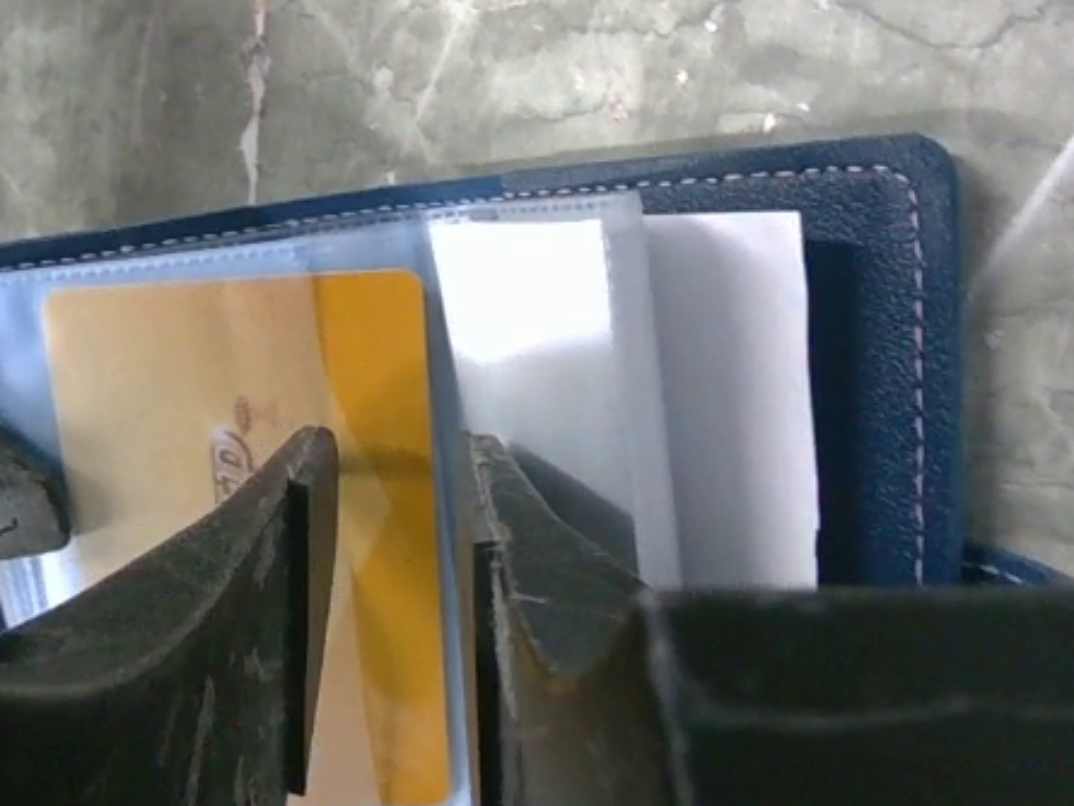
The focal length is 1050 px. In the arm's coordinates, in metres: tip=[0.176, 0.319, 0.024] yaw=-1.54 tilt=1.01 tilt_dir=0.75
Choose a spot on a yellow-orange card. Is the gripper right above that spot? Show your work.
Yellow-orange card: at (201, 368)
Where the gripper would land: (396, 456)
Offset right in the picture: about -0.019 m
Offset up in the picture: about 0.013 m
Picture right, in the arm's axes = (cos(yaw), sin(yaw)) = (cos(-1.54), sin(-1.54)) = (0.031, -1.000)
Picture up, in the arm's axes = (-sin(yaw), cos(yaw)) = (1.000, 0.031)
Move = offset right * picture right + offset up * picture up = -0.019 * (0.031, -1.000) + 0.013 * (1.000, 0.031) = (0.012, 0.019) m
New position = tip + move = (0.176, 0.319) + (0.012, 0.019) = (0.188, 0.338) m
Length of the move = sqrt(0.012^2 + 0.019^2) = 0.022 m
Lined up (within 0.02 m)? 0.022 >= 0.02, so no
